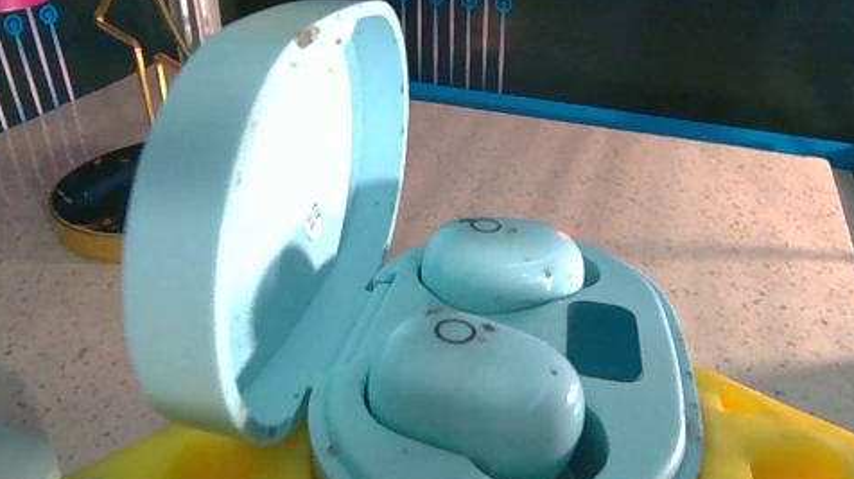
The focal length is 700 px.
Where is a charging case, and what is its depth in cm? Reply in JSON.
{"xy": [264, 300], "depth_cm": 7.6}
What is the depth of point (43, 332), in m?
0.384
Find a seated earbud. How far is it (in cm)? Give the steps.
Location: (470, 386)
Edge pixels: (384, 346), (579, 438)
Size in the image = √((579 - 384)² + (438 - 346)²) = 216 px
True size ≈ 2.0 cm
Depth = focal length · true size / size in the image = 700 · 2.0 / 216 = 6.5 cm
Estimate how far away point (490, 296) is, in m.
0.082
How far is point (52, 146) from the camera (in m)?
0.589
